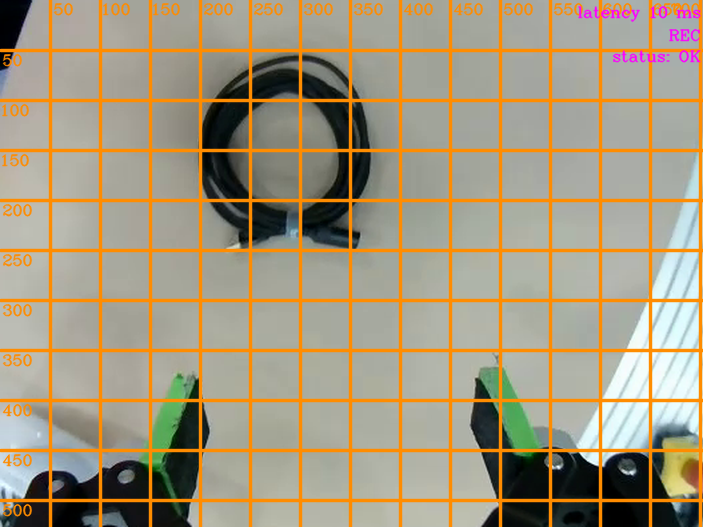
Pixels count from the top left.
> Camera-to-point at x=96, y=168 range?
13.7 in.
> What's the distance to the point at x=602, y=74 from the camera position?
13.1 in.
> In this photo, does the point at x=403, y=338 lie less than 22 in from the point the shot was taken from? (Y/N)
Y.
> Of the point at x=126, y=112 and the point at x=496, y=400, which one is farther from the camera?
The point at x=126, y=112.
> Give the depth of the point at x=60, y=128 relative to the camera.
13.5 in.
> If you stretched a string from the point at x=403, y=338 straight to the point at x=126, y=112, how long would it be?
11.1 in.
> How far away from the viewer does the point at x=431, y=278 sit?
14.3 in.
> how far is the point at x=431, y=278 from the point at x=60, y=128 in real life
12.9 in.
